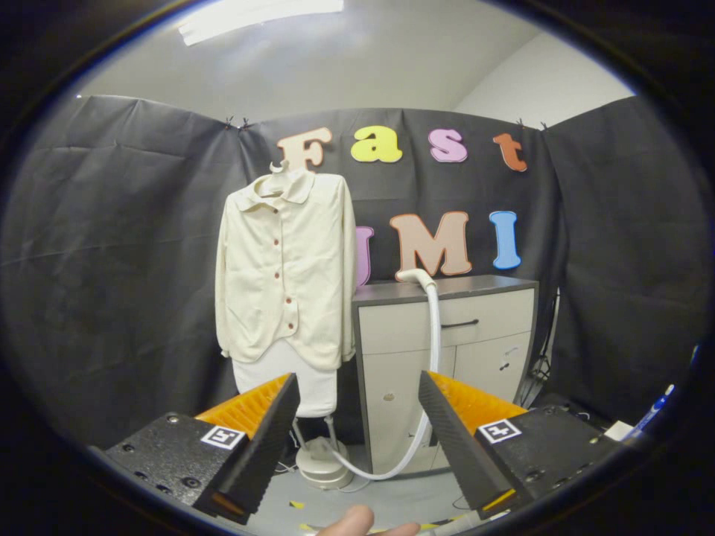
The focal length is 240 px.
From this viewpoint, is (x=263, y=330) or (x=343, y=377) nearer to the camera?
(x=263, y=330)

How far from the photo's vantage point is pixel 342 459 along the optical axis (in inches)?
26.91

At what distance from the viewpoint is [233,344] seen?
62.8 cm

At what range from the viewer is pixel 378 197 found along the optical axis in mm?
968

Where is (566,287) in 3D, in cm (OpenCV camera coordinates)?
(115.1, 10.9, 97.7)

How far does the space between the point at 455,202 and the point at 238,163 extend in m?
0.999

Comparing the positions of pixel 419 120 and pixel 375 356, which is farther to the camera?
pixel 419 120

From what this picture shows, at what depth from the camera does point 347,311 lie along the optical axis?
0.609 m

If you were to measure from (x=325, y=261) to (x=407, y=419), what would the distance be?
57.6cm

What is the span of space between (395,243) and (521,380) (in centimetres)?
75.7

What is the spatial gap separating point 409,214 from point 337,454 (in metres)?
1.188

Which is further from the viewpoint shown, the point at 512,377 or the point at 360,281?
the point at 360,281

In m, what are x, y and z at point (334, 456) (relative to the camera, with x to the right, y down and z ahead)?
(-0.106, 0.906, 0.721)

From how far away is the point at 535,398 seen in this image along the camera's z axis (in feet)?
3.503

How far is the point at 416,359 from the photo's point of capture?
0.572 m

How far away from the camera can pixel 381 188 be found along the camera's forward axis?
0.967m

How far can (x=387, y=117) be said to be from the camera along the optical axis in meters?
0.958

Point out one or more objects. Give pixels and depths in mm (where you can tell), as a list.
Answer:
- grey cabinet [445, 327]: 564 mm
- cream buttoned shirt [285, 268]: 623 mm
- white ceiling [356, 59]
